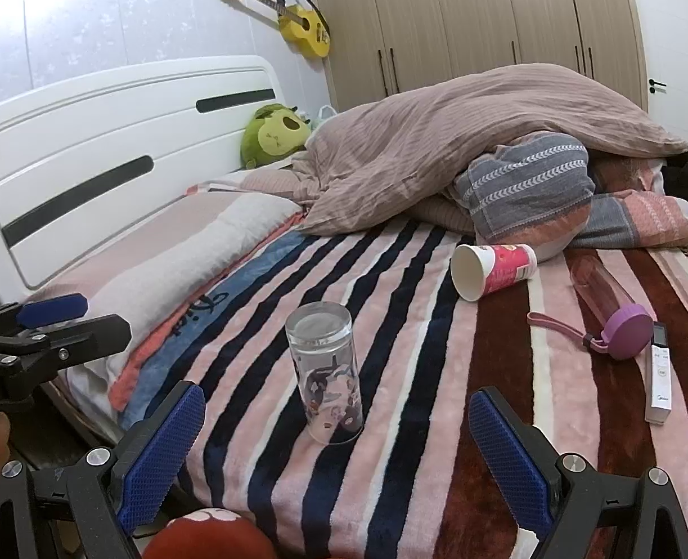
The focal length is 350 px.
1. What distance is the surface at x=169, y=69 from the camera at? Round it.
93 cm
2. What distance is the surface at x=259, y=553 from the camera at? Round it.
26 cm
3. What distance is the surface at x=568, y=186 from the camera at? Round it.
46 cm
